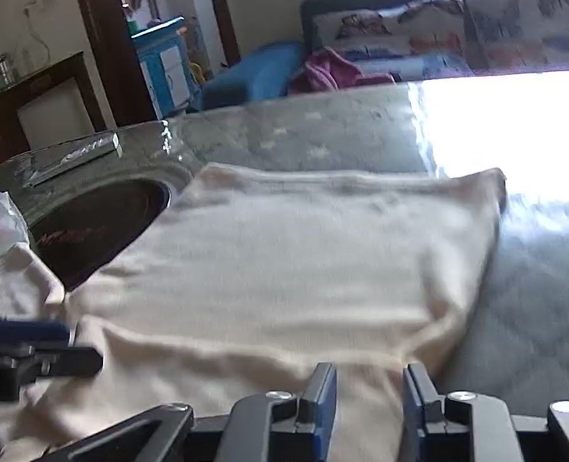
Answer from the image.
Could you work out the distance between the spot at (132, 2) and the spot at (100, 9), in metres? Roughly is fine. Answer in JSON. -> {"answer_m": 1.33}
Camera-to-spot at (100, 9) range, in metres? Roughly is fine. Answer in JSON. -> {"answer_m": 2.31}
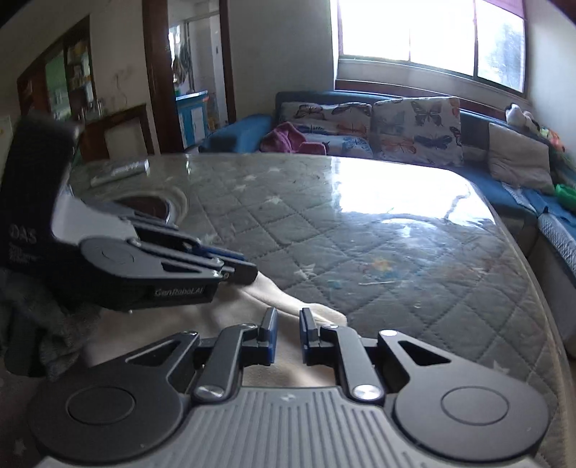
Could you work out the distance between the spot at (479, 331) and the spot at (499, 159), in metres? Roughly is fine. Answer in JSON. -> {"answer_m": 1.92}
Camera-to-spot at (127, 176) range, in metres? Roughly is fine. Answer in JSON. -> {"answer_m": 0.54}
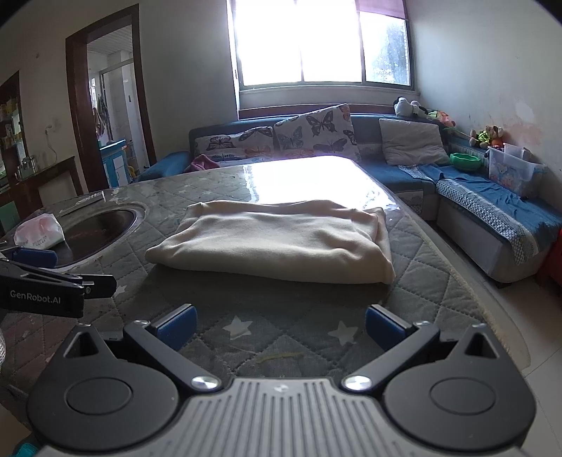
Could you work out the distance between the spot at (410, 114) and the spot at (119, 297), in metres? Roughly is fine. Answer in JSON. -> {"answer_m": 2.53}
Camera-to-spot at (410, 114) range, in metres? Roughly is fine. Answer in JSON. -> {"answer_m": 1.97}
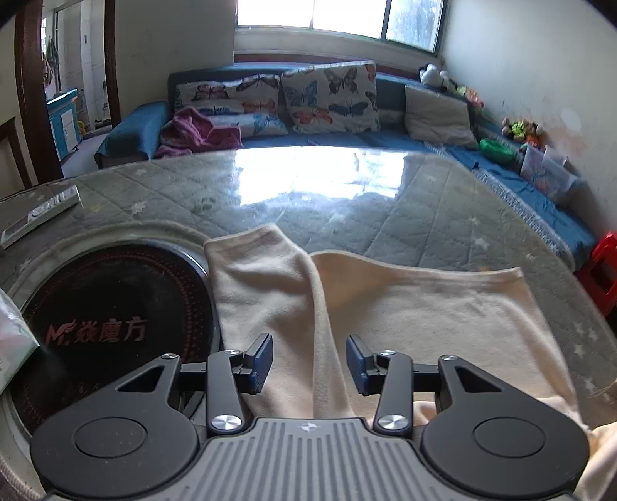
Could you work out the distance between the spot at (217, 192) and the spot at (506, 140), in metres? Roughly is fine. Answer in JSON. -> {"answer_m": 2.23}
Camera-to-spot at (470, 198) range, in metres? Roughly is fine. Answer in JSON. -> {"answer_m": 0.42}
